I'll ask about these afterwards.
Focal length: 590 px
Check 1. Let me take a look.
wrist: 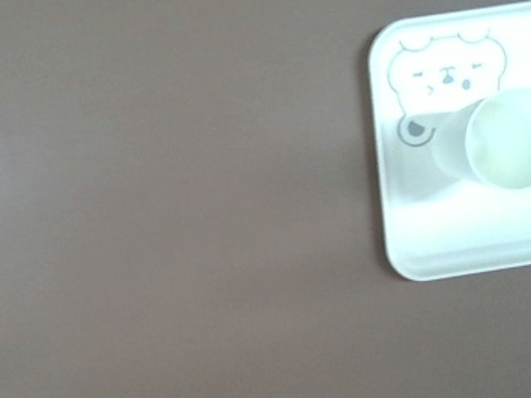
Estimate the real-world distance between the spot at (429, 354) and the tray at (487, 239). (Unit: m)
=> 0.115
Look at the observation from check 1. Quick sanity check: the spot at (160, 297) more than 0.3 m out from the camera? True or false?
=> True
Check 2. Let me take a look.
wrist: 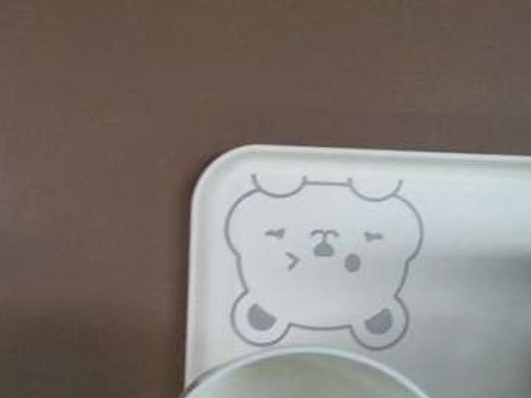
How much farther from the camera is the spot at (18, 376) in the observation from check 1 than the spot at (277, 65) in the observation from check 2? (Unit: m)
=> 0.174
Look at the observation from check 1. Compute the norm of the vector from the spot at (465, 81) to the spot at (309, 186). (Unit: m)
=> 0.159
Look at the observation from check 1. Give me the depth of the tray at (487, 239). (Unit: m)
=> 0.546
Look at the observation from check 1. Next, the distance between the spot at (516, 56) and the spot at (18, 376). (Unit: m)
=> 0.517
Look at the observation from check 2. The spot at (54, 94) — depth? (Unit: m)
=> 0.300
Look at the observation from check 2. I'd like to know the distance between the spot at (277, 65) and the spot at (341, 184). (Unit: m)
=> 0.070
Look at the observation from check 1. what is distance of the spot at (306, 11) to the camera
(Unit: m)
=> 0.514
